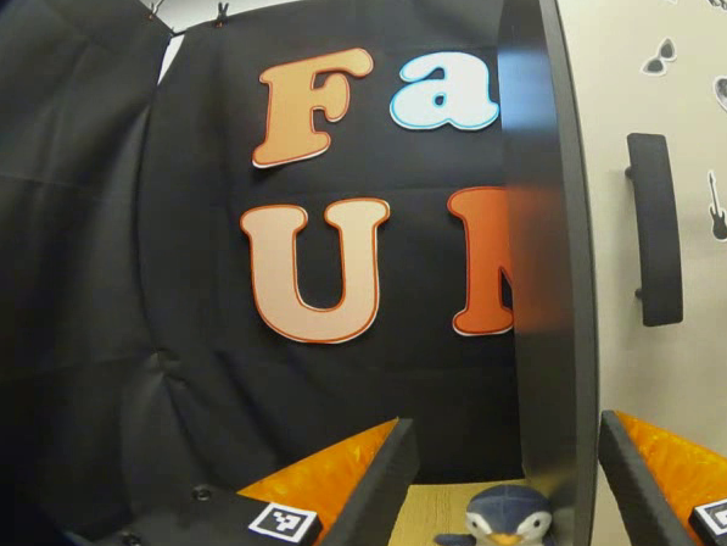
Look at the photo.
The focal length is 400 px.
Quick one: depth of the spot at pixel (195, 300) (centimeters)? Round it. approx. 87 centimeters
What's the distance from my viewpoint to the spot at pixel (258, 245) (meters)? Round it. approx. 0.82 meters
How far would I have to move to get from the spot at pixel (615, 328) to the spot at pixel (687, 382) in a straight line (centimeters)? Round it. approx. 9 centimeters
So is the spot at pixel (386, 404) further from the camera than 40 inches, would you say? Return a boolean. false
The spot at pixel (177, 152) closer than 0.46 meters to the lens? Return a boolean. false
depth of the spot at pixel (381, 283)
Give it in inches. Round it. approx. 30 inches
